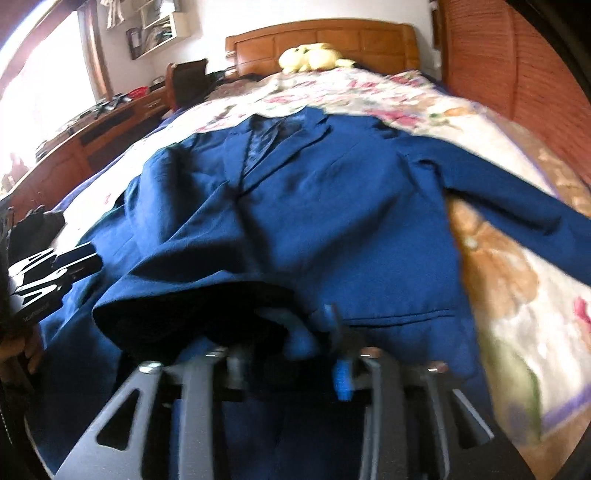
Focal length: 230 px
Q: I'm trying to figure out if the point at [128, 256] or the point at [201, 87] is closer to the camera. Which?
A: The point at [128, 256]
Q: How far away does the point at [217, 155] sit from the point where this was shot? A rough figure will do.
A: Approx. 33 centimeters
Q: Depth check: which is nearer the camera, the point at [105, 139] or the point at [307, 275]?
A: The point at [307, 275]
